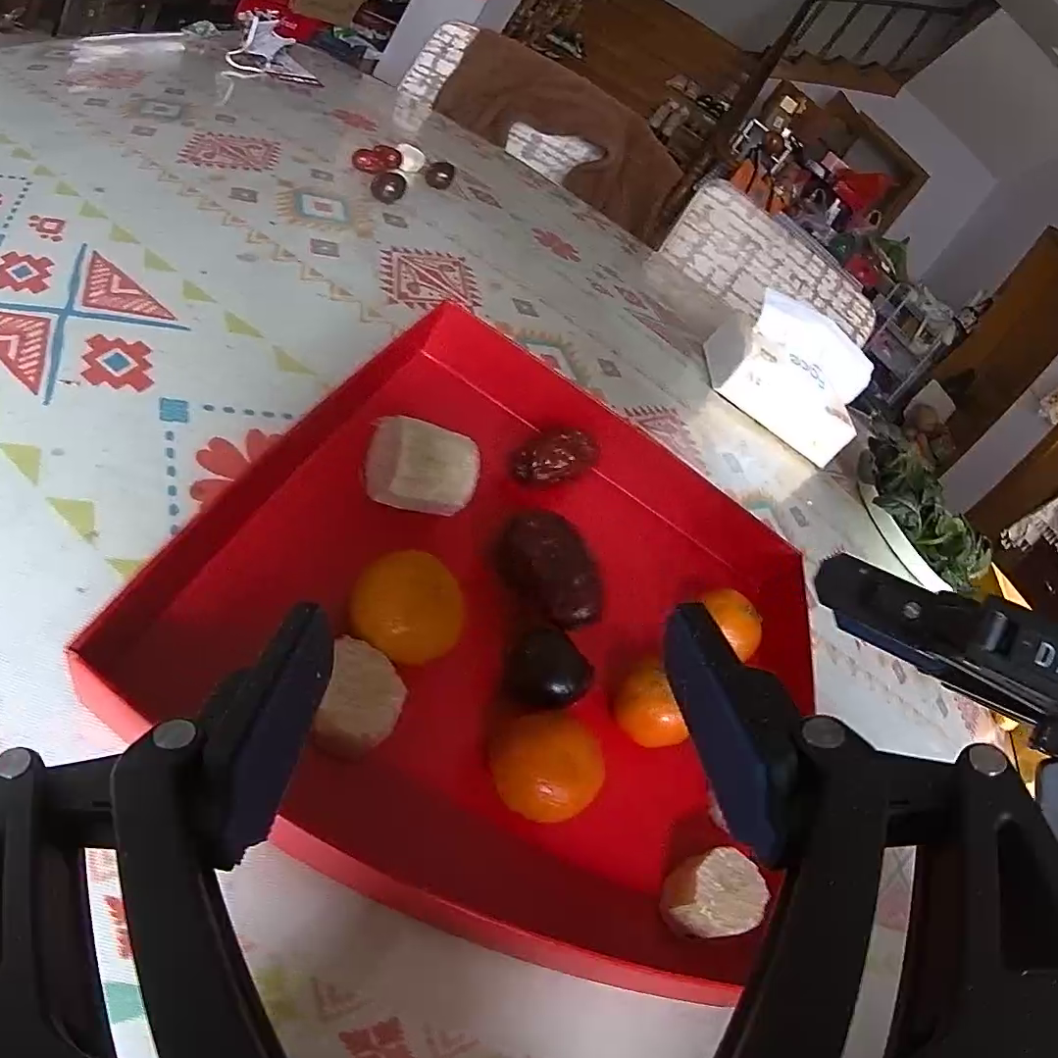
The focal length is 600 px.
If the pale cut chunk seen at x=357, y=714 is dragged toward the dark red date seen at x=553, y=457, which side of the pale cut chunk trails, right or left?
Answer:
Left.
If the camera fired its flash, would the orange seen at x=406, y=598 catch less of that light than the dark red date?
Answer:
No.
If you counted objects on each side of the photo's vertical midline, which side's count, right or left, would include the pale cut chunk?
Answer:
Left.
